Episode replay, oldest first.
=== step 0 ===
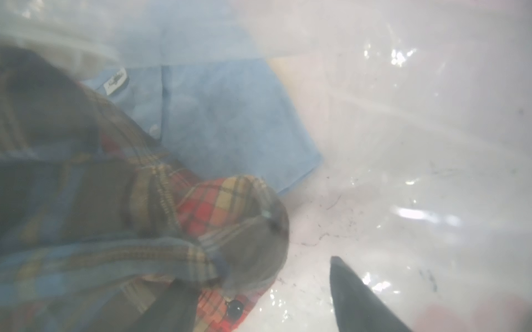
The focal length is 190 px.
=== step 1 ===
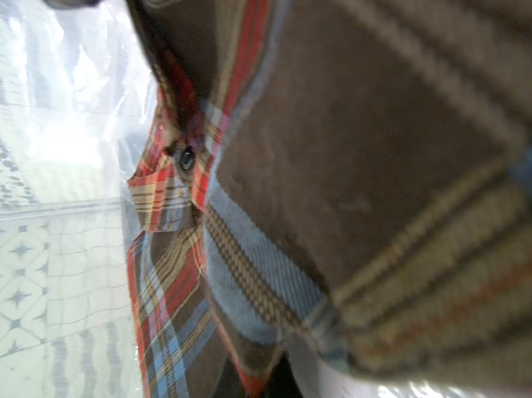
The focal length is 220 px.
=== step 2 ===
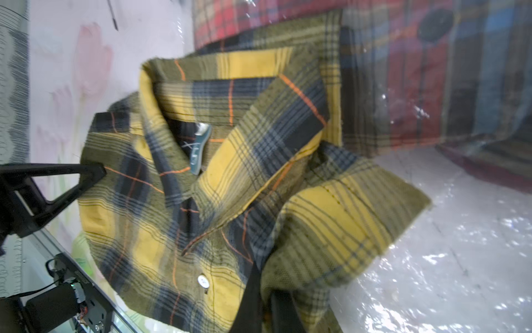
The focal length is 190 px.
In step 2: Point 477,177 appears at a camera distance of 0.125 meters.
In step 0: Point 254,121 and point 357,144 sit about 0.085 meters from each other.
